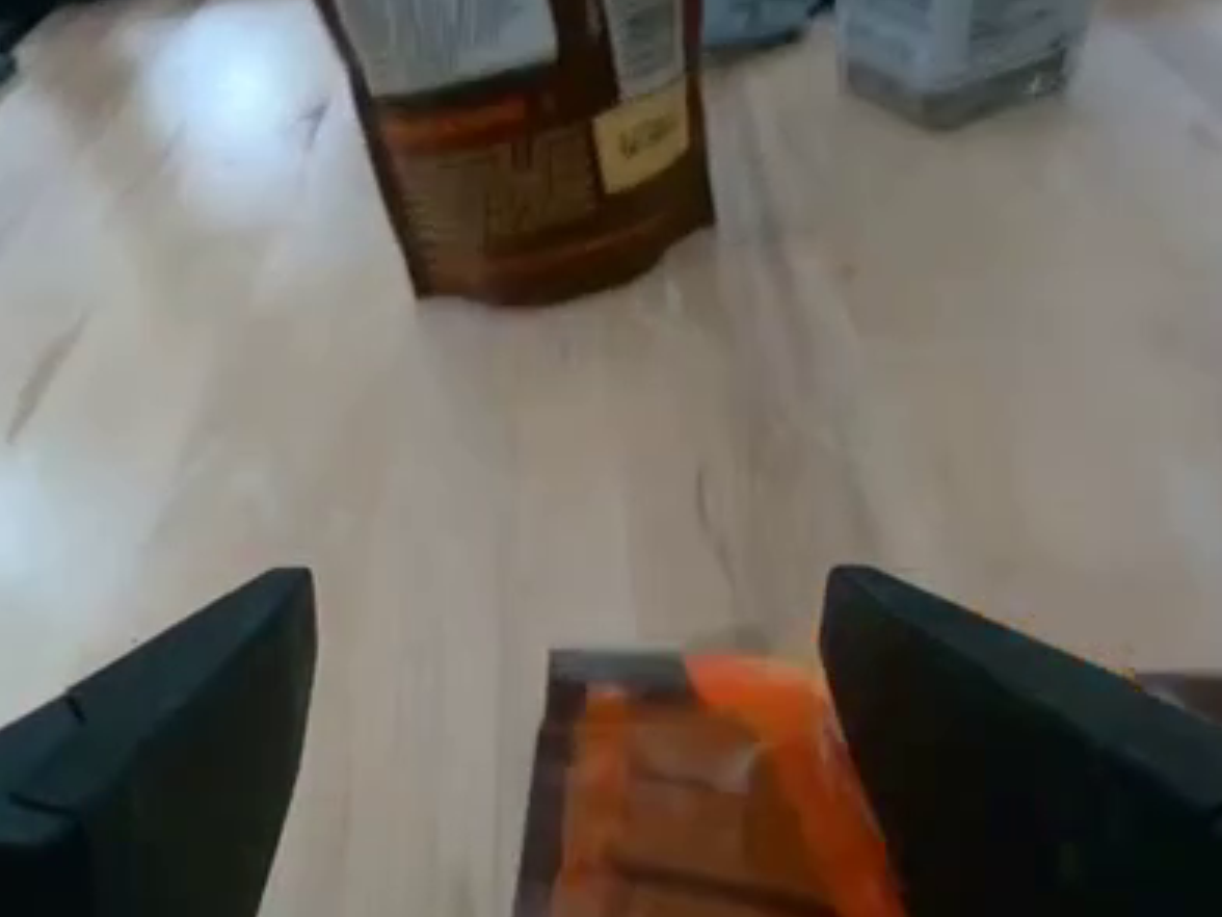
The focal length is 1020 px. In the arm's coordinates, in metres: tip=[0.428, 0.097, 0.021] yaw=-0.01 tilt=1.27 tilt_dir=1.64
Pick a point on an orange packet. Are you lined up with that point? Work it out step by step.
Orange packet: at (740, 828)
Going straight down, the gripper lands at: (622, 789)
Error right in the picture ≈ 0.013 m
Error up in the picture ≈ -0.016 m
Picture right, in the arm's axes = (cos(yaw), sin(yaw)) = (cos(-0.01), sin(-0.01)) = (1.000, -0.010)
Picture up, in the arm's axes = (-sin(yaw), cos(yaw)) = (0.010, 1.000)
Move = error right × picture right + error up × picture up = 0.013 × (1.000, -0.010) + (-0.016) × (0.010, 1.000) = (0.013, -0.016) m
Target = tip + move = (0.428, 0.097) + (0.013, -0.016) = (0.441, 0.081) m
Length of the move = √(0.013² + (-0.016)²) = 0.021 m
Lined up (within 0.02 m)? 0.021 ≥ 0.02, so no
